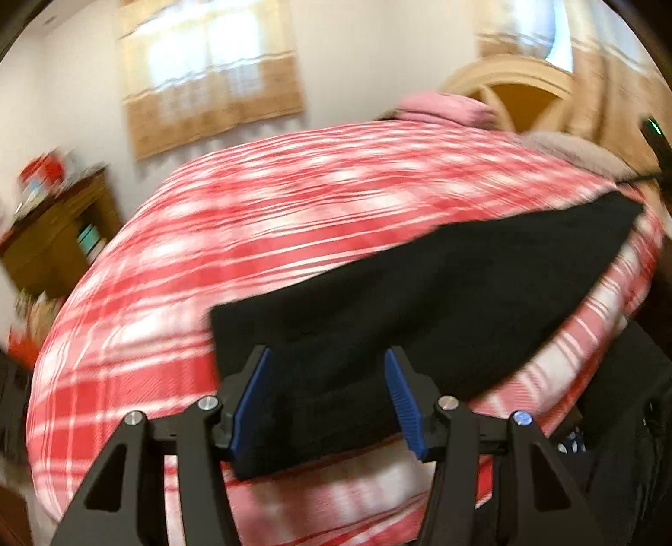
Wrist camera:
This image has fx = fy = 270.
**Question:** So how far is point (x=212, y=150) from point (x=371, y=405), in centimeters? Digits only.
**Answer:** 231.4

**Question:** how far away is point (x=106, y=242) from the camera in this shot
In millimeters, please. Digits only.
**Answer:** 1501

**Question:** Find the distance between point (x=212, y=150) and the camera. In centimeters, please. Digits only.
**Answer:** 187.8

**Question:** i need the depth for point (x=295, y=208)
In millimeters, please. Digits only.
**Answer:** 389

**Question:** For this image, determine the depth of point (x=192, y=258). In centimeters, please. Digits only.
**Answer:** 28.1

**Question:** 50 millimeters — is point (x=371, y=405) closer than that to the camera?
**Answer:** No

